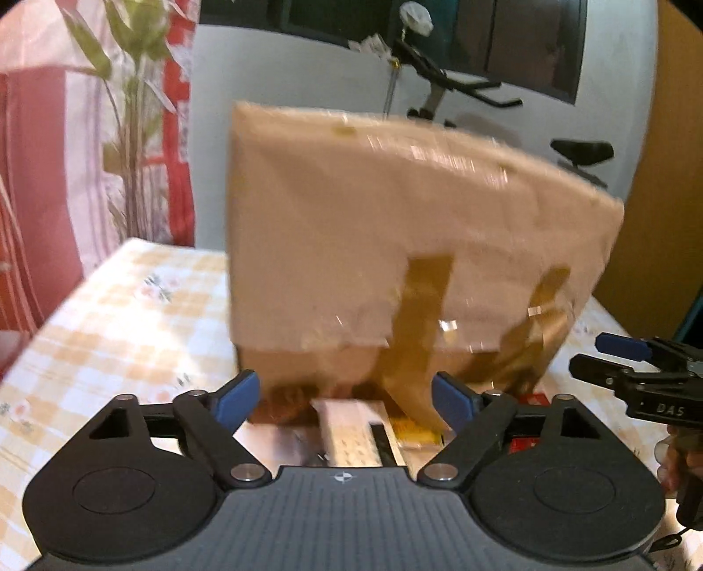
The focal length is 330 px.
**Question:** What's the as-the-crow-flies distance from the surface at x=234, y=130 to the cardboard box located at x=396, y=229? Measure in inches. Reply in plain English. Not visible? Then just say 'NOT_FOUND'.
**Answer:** The vector from the surface at x=234, y=130 to the cardboard box located at x=396, y=229 has a length of 3.6 inches.

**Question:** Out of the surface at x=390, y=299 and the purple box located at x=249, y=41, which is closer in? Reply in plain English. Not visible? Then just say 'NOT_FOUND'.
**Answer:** NOT_FOUND

